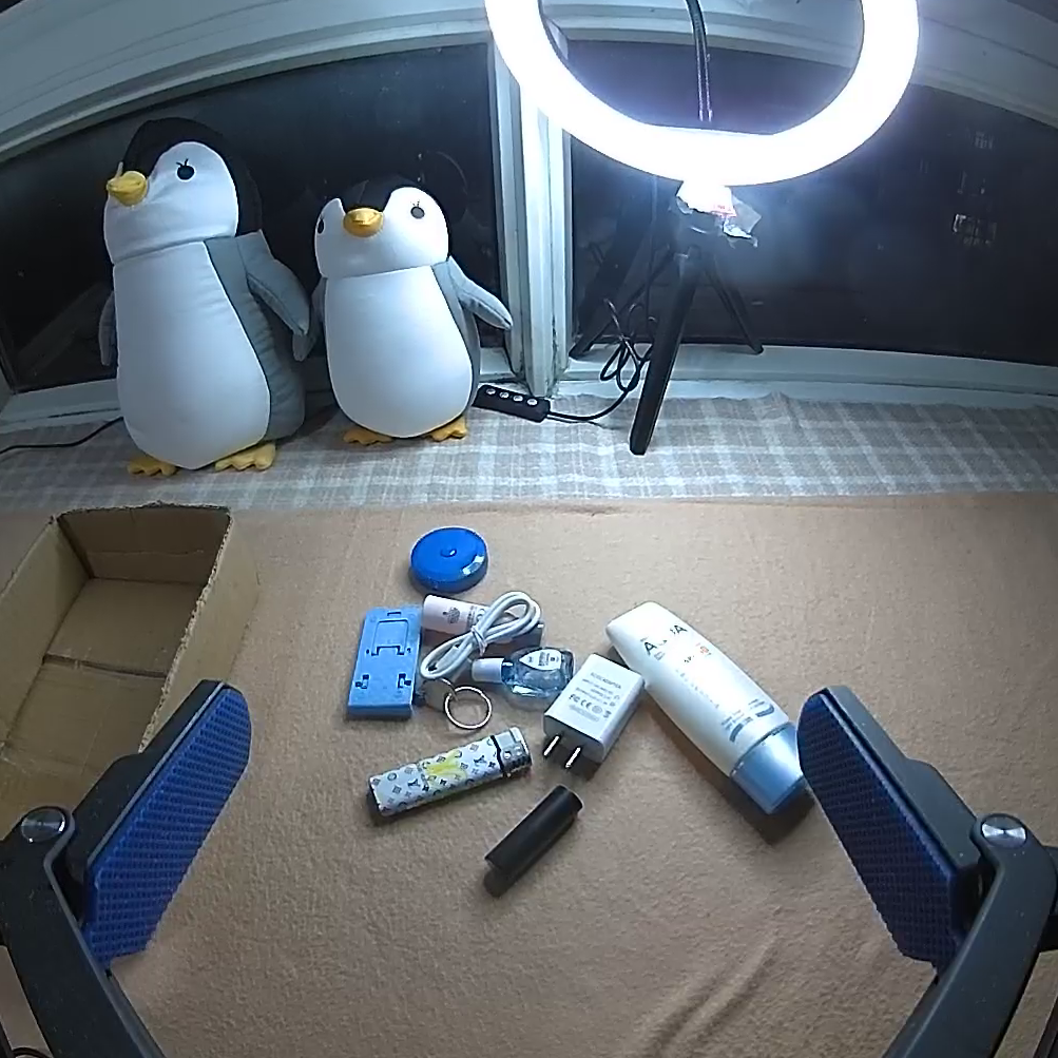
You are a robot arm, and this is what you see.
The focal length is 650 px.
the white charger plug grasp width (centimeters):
4
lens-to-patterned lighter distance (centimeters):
30
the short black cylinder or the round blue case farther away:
round blue case
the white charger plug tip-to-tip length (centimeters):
6
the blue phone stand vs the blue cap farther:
blue phone stand
